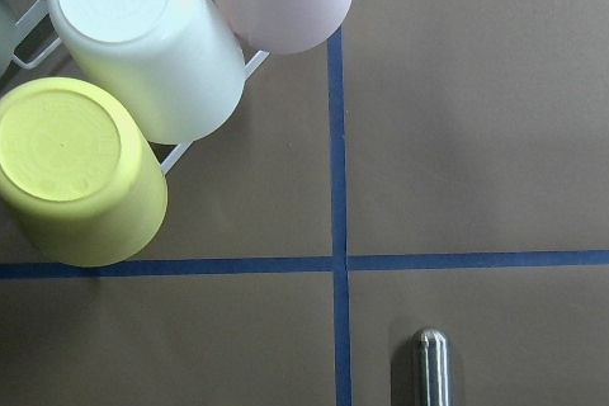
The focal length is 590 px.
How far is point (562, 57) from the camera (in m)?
0.399
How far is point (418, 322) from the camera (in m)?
0.384
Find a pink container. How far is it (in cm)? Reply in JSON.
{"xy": [283, 5], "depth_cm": 27.4}
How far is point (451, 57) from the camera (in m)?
0.395
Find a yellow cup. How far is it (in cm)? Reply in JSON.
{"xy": [71, 166], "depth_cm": 22.4}
